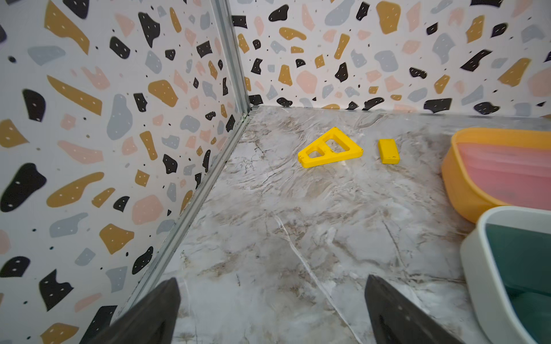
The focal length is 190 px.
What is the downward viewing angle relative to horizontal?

47°

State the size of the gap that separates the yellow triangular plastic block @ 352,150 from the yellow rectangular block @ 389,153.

0.035 meters

